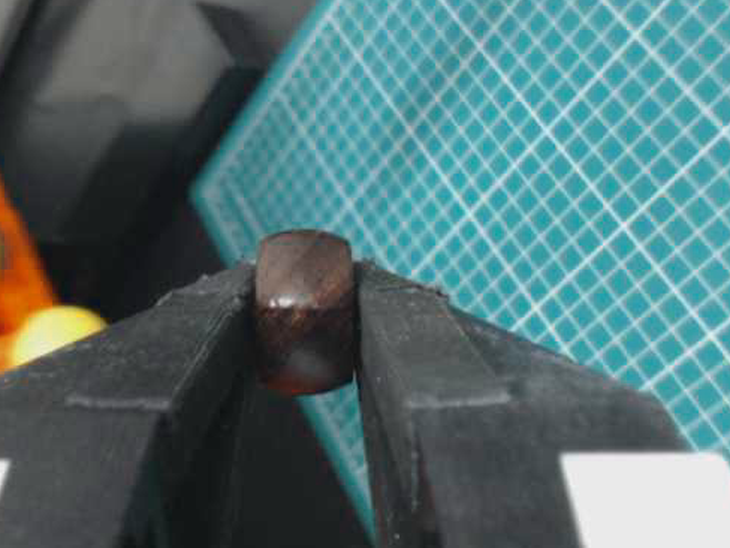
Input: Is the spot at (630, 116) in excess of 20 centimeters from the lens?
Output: Yes.
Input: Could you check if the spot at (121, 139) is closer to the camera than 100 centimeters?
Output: Yes.
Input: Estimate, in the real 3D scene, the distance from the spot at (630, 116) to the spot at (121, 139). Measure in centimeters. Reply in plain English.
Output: I'd say 29.7 centimeters.
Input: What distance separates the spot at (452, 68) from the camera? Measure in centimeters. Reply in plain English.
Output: The camera is 42.0 centimeters from the spot at (452, 68).
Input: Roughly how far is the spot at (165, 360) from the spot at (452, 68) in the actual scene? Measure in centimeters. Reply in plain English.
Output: Close to 34.2 centimeters.
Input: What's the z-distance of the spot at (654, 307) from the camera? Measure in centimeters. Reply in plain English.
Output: Maybe 35.7 centimeters.
